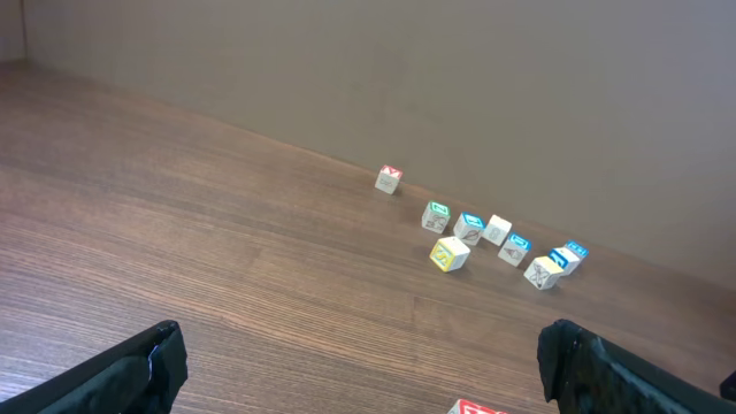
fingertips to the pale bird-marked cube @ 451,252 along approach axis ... 29.7 cm
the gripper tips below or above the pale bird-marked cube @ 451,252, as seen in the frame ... below
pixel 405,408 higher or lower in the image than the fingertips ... lower
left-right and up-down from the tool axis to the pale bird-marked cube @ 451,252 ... right 9.4 cm, down 16.5 cm
